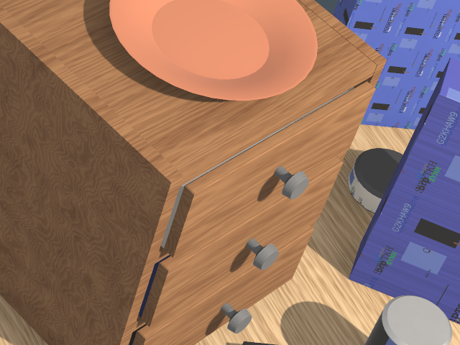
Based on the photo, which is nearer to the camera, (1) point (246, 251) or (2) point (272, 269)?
(1) point (246, 251)

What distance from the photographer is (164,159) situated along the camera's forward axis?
116.4cm

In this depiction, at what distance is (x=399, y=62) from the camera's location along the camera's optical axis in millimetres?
1671

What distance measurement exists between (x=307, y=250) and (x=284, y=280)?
8.0cm

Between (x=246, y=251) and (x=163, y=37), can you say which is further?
(x=246, y=251)

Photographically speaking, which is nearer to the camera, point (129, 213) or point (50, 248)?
point (129, 213)

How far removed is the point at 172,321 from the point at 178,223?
167mm

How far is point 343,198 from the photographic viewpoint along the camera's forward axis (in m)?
1.65

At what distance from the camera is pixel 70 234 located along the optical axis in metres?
1.29

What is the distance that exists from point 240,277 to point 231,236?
4.17 inches

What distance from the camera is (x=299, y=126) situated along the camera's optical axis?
125.7 centimetres

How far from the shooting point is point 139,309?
1287mm

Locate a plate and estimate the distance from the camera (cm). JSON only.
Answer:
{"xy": [219, 44], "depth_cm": 127.5}

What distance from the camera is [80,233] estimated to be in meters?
1.28

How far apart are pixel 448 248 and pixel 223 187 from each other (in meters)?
0.38

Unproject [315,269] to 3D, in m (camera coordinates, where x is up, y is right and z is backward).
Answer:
(-0.108, 0.095, -1.563)

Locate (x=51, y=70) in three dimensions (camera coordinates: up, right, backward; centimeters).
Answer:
(8.7, -15.4, -120.4)

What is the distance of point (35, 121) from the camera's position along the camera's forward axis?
1254mm
